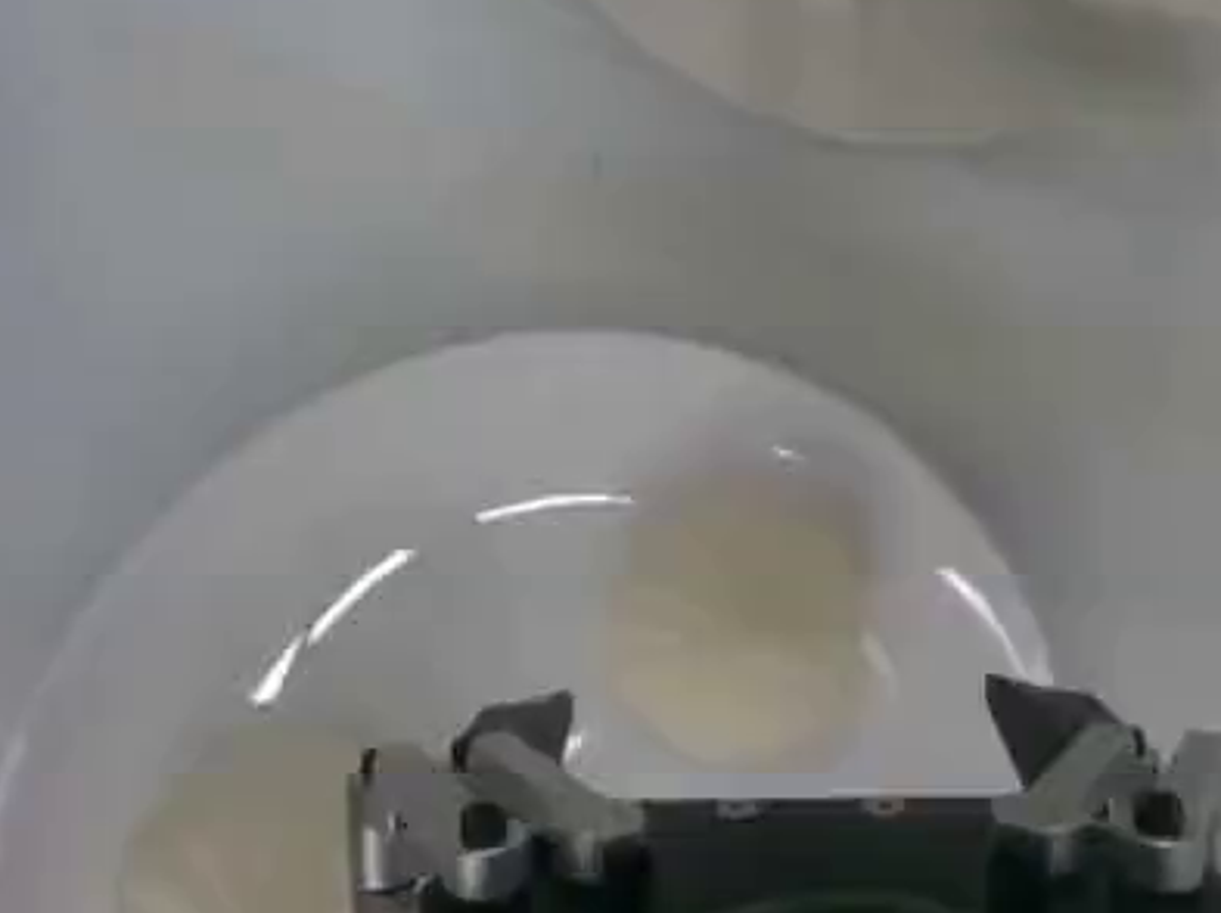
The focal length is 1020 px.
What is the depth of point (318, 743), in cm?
28.3
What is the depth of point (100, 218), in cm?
27.7
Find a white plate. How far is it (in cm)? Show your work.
Pixel: (402, 532)
Opposite edges: (15, 752), (962, 507)
Span in the image = √((962 - 15)² + (752 - 507)²) = 978 px
Physical span ≈ 26.6 cm
Depth = focal length · physical span / span in the image = 1020 · 26.6 / 978 = 27.7 cm
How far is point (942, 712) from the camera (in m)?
0.329
